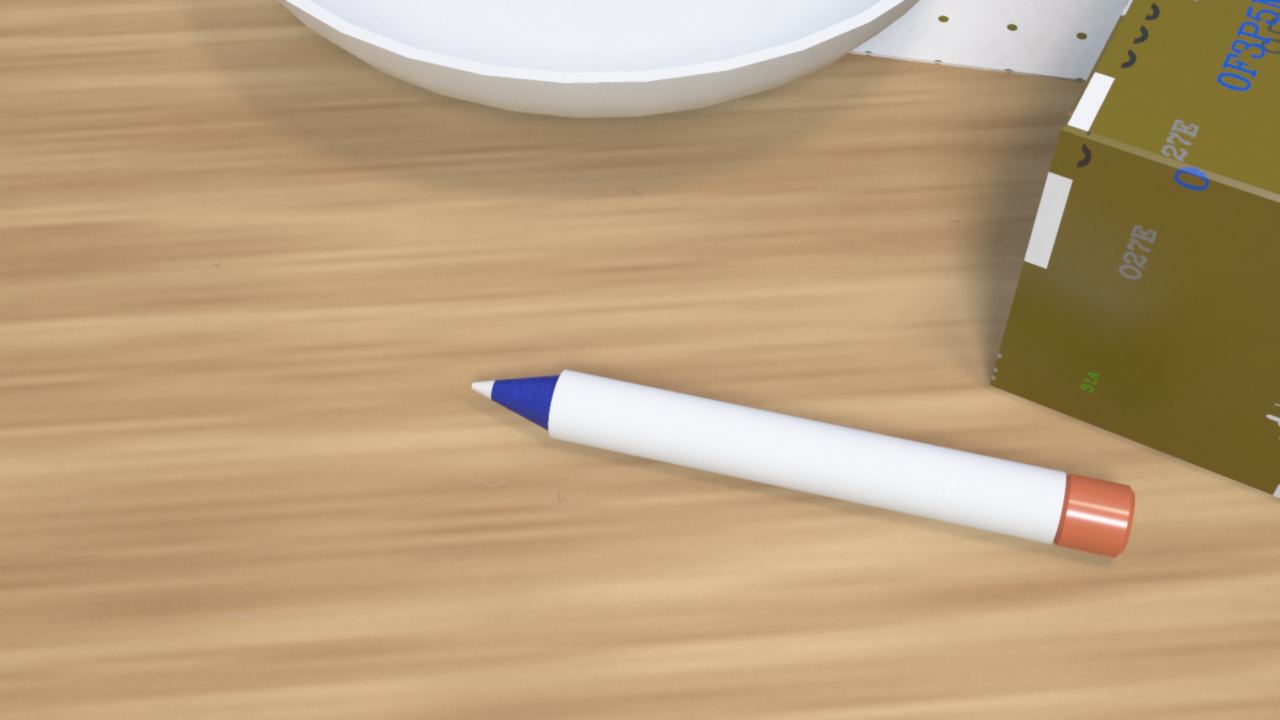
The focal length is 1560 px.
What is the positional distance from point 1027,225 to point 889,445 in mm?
79

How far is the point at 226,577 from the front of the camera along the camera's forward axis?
0.946 ft

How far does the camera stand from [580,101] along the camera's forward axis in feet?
1.03

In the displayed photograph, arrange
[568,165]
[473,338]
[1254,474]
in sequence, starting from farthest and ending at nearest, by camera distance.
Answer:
1. [568,165]
2. [473,338]
3. [1254,474]

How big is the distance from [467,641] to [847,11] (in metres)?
0.17

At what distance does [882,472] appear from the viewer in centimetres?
28.7

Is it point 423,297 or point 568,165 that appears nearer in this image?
point 423,297

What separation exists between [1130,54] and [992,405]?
76mm

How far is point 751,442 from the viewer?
0.955 ft

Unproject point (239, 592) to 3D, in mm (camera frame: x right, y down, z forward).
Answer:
(-73, 43, 286)

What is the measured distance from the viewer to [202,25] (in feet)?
1.26

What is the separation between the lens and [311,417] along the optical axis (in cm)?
31.1

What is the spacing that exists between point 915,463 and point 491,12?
0.16 m

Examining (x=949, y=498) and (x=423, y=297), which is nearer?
(x=949, y=498)

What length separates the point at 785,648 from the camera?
27.9cm

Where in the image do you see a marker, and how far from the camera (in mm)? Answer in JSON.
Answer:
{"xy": [825, 459], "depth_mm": 289}

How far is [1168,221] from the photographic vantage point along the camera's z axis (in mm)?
261

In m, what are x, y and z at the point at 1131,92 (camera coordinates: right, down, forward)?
(0.083, -0.045, 0.262)
